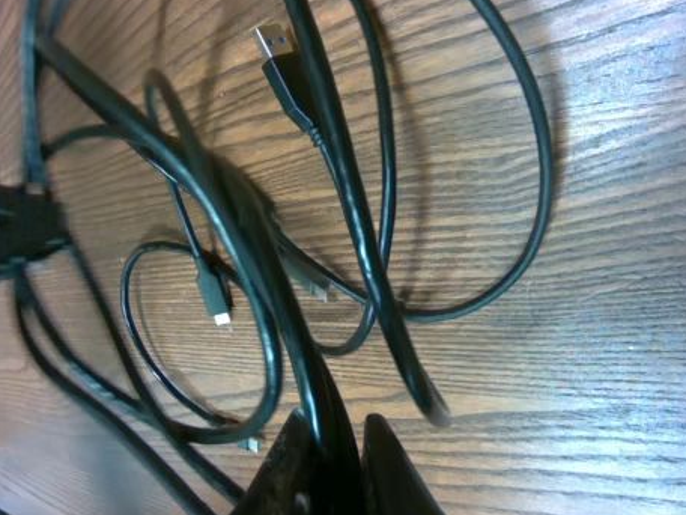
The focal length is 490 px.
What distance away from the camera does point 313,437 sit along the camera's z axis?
0.248ft

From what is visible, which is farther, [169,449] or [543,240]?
[169,449]

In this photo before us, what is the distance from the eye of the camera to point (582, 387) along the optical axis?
0.561ft

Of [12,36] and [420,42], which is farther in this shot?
[12,36]

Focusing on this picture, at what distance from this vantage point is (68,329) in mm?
400

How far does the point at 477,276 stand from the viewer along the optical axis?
0.181 metres

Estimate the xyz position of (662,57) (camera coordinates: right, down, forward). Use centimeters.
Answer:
(8.7, -5.4, 13.0)

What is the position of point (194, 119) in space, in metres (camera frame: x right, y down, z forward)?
(-0.073, -0.068, 0.241)

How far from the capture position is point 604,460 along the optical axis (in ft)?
0.574

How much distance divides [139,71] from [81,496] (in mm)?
463

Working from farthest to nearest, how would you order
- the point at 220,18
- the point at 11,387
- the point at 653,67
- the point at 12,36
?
the point at 11,387 > the point at 12,36 > the point at 220,18 > the point at 653,67

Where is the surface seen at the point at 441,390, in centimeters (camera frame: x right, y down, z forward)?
(4.2, 5.7, 20.7)

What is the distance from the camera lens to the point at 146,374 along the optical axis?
348 millimetres

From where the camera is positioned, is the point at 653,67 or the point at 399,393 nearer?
the point at 653,67

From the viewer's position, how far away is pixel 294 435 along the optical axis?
75 millimetres

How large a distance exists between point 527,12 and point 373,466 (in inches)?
5.41

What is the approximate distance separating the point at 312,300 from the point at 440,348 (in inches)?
2.60

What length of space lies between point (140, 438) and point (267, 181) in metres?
0.270

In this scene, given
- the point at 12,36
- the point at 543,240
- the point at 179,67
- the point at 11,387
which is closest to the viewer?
the point at 543,240

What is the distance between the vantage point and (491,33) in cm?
15.2

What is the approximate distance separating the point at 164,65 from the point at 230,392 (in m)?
0.185

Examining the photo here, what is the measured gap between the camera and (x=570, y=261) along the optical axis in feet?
0.525

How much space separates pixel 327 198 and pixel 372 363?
78mm
